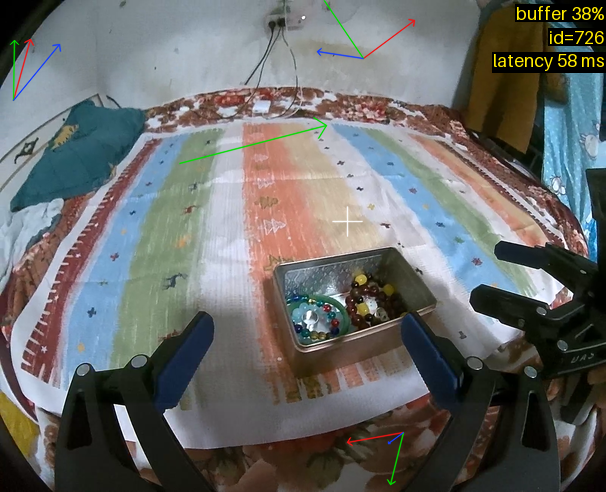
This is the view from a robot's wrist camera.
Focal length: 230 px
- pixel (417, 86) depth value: 993 millimeters
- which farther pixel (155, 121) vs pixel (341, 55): Pixel (341, 55)
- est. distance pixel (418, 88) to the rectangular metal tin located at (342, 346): 1453 millimeters
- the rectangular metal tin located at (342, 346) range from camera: 175 millimeters
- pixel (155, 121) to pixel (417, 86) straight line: 1364 millimeters
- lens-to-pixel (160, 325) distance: 218 millimeters
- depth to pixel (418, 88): 1003 millimeters
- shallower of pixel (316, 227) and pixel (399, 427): Pixel (399, 427)
